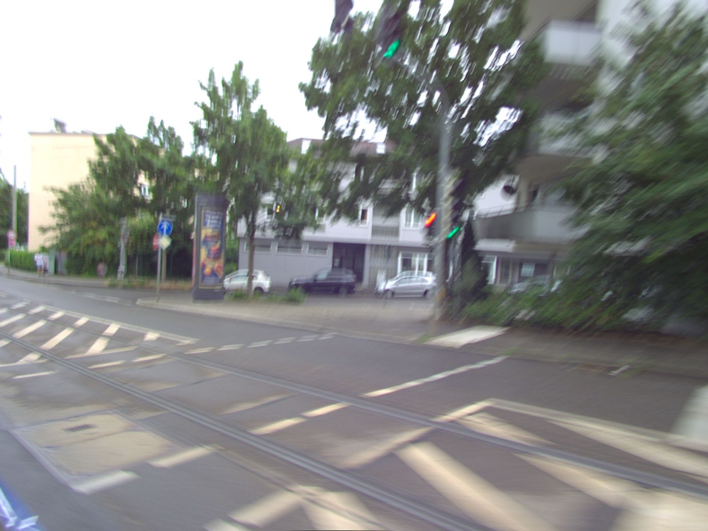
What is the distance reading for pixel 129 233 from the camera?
29626mm

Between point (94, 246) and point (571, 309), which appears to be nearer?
point (571, 309)

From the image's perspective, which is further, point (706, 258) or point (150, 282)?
point (150, 282)

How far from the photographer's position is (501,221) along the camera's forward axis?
53.8 feet

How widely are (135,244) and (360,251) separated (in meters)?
17.3

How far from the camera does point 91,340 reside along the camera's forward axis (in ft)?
32.0

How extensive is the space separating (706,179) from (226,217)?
1759 cm

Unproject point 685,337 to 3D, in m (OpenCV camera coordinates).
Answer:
(7.40, 1.57, 10.05)

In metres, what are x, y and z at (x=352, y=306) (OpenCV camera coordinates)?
(-0.05, 2.03, 22.48)

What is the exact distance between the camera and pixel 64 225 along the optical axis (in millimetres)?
36490

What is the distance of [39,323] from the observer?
41.2ft

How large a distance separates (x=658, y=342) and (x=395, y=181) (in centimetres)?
745

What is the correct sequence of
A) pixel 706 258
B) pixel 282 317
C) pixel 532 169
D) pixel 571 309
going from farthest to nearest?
1. pixel 532 169
2. pixel 282 317
3. pixel 571 309
4. pixel 706 258

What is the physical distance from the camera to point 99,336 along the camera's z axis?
33.6 ft

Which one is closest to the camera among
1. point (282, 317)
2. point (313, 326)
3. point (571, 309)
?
point (571, 309)

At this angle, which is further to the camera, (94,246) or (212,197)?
(94,246)

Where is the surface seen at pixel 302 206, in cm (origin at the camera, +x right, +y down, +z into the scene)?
(-264, -294, 2276)

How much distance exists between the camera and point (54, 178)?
133 ft

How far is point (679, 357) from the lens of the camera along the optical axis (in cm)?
794

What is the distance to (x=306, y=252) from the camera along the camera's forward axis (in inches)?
1342

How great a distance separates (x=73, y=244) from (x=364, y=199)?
1113 inches

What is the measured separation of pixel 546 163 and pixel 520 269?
69.6 ft

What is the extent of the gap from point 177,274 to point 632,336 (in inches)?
1267
